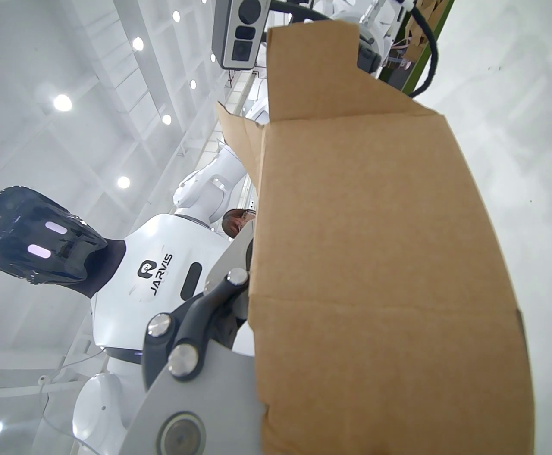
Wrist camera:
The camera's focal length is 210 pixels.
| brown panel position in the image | [380, 259] |
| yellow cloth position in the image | No yellow cloth visible |
